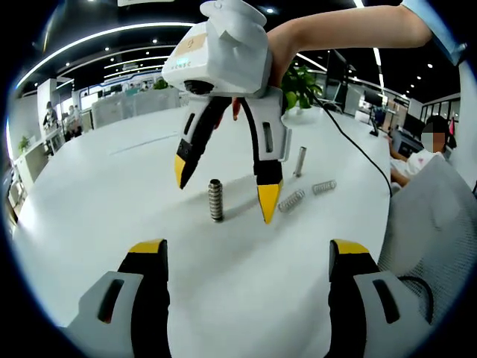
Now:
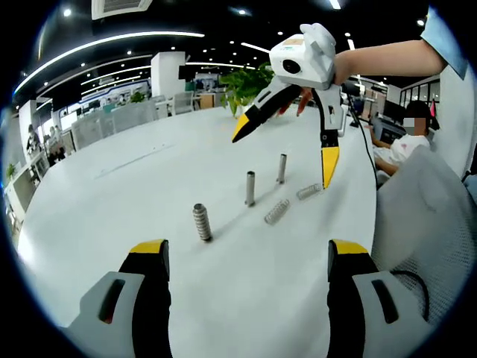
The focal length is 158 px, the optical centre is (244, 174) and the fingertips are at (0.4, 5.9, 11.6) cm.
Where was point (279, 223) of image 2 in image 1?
[293, 213]
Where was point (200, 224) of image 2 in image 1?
[214, 201]
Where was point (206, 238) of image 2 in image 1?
[217, 217]
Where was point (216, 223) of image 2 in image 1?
[229, 204]
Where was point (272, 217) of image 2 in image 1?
[286, 206]
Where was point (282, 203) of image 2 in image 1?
[297, 194]
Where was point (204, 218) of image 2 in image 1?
[219, 195]
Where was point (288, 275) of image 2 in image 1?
[294, 266]
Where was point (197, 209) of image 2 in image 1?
[213, 184]
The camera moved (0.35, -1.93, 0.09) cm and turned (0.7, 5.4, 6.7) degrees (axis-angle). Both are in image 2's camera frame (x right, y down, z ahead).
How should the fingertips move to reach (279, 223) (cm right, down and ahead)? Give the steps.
Match in image 1: (293, 213)
Lens distortion: small
Without the rotation = (293, 213) rotated by (-0.7, -5.4, -6.7) degrees = (281, 209)
Shift in y = 209 − 223 = -14 px
Pixels from centre = 209 − 174 = 35 px
Depth = (focal length × move down − pixels from centre × move ahead) / shift = (158 × (-1.93) − 35 × 0.09) / (-14) = (-304.94 − 3.15) / (-14) = -308.09 / (-14) = 22.0 cm
Right of the camera ≈ 5.1 cm
Down from the camera ≈ 7.2 cm
Offset = (right, down, depth) − fingertips = (5.1, 7.2, 22.0) − (0.4, 5.9, 11.6) = (4.7, 1.3, 10.4) cm
Would the fingertips close on that exact spot? no
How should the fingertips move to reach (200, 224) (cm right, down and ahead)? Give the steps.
Match in image 1: (214, 201)
Lens distortion: too large to triangulate
Depth ≈ 16.7 cm
Right of the camera ≈ -5.0 cm
Down from the camera ≈ 5.7 cm
Offset = (right, down, depth) − fingertips = (-5.0, 5.7, 16.7) − (0.4, 5.9, 11.6) = (-5.4, -0.2, 5.1) cm
Would the fingertips close on that exact spot? no
